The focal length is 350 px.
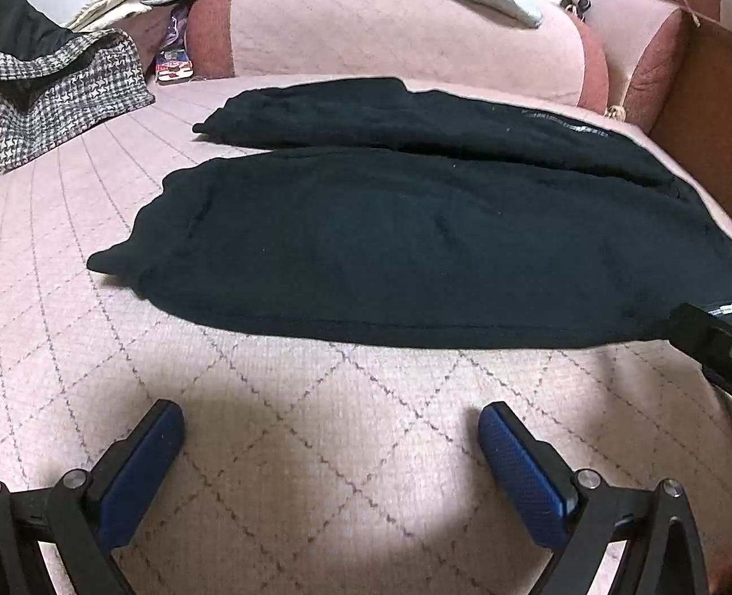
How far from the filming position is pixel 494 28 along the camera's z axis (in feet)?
1.382

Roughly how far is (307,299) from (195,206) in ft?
0.301

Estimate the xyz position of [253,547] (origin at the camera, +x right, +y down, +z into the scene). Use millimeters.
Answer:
(-30, 72, 77)

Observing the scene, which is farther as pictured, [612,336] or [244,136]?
[244,136]

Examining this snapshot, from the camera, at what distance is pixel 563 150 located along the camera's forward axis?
0.251 m

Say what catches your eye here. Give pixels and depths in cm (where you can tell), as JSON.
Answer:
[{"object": "pink quilted bed", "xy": [23, 346]}, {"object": "long bolster", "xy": [392, 45], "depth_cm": 44.3}, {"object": "checked garment", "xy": [23, 85]}, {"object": "black pants", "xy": [420, 249], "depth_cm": 16.6}]

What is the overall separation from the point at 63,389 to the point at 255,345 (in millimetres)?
87

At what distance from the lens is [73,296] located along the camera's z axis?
0.430 ft

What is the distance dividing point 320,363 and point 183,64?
0.578 meters

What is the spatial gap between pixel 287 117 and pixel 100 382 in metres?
0.235

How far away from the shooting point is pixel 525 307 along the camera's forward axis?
148mm

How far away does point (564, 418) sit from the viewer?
0.115 metres

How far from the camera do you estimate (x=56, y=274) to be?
13.9 cm

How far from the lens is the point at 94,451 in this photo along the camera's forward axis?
0.086 meters

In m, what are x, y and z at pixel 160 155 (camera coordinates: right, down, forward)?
(-0.166, -0.118, 0.233)

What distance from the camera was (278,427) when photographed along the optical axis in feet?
0.348

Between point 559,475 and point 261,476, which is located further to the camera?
point 261,476

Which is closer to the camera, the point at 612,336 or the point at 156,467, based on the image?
the point at 156,467
